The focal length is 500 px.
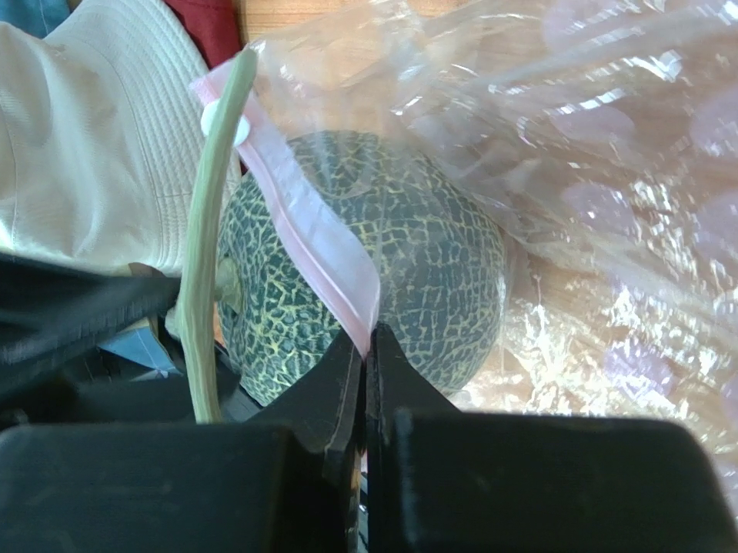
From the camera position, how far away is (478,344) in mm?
177

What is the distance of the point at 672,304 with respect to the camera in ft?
0.585

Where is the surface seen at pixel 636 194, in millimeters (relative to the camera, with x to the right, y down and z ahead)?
(95, -29, 176)

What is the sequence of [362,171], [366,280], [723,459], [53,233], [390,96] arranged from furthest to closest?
[53,233]
[390,96]
[723,459]
[362,171]
[366,280]

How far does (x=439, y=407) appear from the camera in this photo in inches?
3.30

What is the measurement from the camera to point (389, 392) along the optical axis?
0.091 m

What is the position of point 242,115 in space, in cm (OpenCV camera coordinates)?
(-3.5, -4.4, 13.6)

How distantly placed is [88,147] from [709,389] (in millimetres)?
350

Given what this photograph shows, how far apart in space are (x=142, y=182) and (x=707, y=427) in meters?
0.325

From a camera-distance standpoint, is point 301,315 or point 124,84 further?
point 124,84

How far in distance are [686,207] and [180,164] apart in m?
0.282

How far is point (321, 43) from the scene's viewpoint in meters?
0.263

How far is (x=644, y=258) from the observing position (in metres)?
0.180

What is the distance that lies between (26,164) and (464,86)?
10.59 inches

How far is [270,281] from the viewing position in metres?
0.138

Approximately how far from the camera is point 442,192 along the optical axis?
0.578 ft

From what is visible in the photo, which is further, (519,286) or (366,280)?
(519,286)

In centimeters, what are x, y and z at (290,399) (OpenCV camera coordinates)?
(-1.4, 2.2, 8.9)

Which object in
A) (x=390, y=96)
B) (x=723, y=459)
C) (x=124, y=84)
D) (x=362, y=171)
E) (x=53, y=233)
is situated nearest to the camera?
(x=362, y=171)

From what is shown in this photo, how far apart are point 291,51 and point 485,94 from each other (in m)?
0.129

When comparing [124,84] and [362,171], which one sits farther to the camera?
[124,84]

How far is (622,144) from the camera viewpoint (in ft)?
0.570

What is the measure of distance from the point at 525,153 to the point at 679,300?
79 millimetres
